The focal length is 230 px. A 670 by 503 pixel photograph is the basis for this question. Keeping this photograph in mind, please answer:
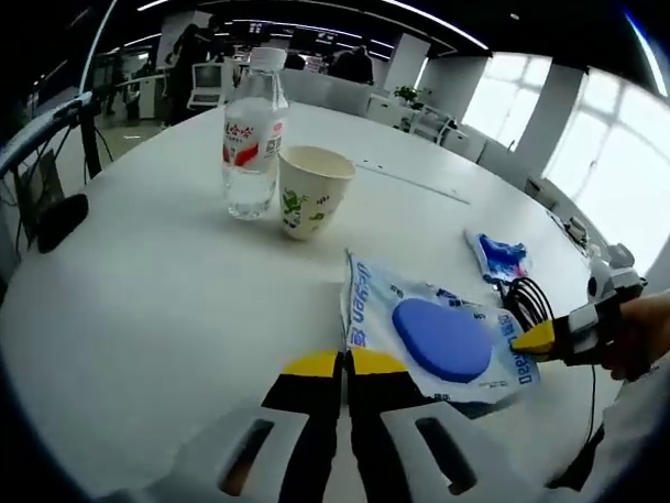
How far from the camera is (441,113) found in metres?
2.582

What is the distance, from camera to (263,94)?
0.513 feet

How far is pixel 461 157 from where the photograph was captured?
0.914 meters

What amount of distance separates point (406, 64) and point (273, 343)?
19.728 ft

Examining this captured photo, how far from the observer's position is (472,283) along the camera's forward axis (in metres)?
0.259

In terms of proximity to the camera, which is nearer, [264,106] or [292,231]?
[264,106]

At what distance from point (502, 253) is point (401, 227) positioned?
0.571 feet

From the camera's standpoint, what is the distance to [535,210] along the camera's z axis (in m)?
0.780

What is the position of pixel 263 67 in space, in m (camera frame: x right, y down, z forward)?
(-0.061, -0.152, 0.142)

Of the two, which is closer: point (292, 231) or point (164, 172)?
point (292, 231)

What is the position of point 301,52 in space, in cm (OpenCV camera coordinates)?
(-49.2, -273.1, 230.6)

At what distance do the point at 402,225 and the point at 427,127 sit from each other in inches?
125.88

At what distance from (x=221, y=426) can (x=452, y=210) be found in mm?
462

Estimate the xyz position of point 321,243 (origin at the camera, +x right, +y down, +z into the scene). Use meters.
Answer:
(-0.014, -0.008, 0.242)

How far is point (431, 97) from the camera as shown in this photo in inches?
172.14

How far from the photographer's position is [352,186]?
1.164 feet

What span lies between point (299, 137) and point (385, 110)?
281.5 centimetres

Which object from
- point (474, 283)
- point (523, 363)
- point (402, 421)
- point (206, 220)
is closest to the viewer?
point (402, 421)

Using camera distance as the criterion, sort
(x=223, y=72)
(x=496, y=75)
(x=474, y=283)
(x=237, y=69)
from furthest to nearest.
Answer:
(x=496, y=75) > (x=237, y=69) > (x=223, y=72) > (x=474, y=283)

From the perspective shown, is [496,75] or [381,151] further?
[496,75]

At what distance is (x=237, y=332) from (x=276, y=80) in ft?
0.677

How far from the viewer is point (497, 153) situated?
46.23 inches

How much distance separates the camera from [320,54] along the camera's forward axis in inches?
91.84
